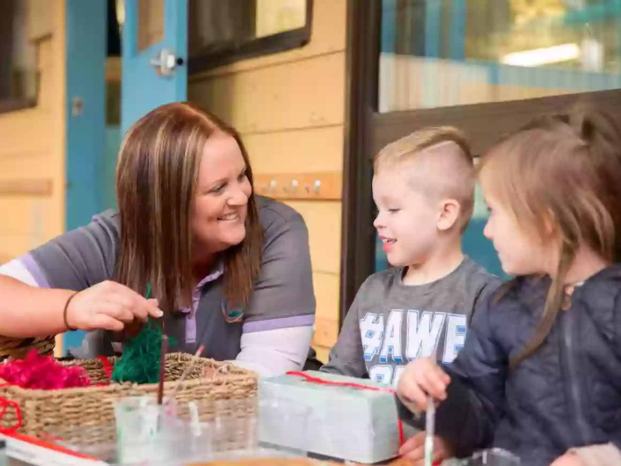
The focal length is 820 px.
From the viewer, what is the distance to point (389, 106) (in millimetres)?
2195

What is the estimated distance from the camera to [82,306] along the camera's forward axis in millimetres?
1125

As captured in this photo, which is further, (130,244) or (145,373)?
(130,244)

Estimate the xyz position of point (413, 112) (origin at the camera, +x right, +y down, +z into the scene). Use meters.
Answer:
(0.26, -0.30, 2.04)

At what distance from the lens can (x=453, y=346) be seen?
1.15 m

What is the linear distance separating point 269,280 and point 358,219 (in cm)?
79

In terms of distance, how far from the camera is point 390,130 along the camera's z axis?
6.93 feet

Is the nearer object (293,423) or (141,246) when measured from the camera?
(293,423)

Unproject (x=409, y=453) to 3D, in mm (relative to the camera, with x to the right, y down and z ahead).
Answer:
(103, 231, 856)

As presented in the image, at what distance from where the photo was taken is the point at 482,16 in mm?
1911

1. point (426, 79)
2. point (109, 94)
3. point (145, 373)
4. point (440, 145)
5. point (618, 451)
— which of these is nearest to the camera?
point (618, 451)

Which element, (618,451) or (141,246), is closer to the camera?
(618,451)

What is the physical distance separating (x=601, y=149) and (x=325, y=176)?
1.39 meters

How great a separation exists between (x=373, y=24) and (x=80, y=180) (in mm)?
1659

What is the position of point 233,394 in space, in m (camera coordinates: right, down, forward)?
(-0.09, 0.19, 0.96)

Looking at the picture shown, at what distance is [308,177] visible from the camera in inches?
93.5

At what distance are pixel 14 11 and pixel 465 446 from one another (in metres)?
3.78

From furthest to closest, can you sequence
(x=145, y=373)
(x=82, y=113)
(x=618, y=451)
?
(x=82, y=113) → (x=145, y=373) → (x=618, y=451)

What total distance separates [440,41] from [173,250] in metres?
1.00

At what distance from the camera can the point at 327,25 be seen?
2.28m

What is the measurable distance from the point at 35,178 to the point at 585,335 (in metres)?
3.24

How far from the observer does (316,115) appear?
2.35m

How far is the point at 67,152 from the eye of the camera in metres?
3.32
